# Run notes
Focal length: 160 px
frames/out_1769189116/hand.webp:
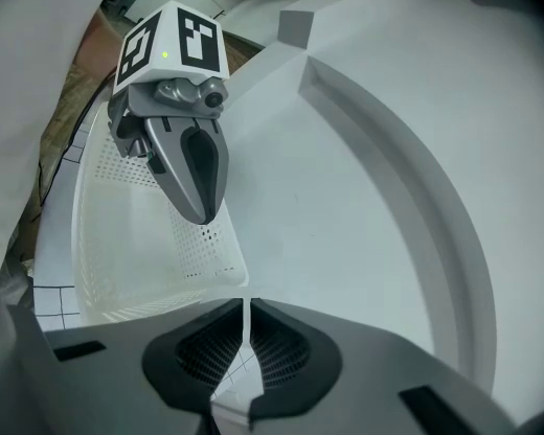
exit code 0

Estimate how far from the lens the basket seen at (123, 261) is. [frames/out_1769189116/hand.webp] About 25.7 cm.
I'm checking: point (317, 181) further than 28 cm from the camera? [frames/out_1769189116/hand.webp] Yep.
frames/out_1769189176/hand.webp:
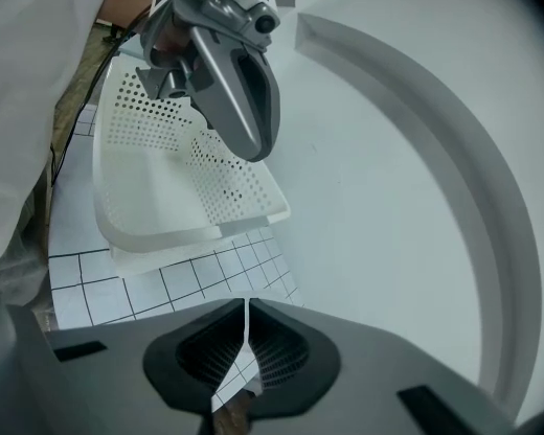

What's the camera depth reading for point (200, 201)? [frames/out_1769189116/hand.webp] About 13.4 cm.
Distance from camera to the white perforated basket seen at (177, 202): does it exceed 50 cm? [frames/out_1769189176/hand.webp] Nope.
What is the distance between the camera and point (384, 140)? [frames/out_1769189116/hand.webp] About 54.8 cm.
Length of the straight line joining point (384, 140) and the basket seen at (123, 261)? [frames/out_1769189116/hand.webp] About 93.1 cm.
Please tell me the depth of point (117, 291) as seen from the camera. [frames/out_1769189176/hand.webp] About 17.1 cm.
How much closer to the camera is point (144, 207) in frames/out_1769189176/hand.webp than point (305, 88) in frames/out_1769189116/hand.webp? 51.2 cm.
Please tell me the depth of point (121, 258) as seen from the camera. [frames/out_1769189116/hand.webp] About 25.2 cm.
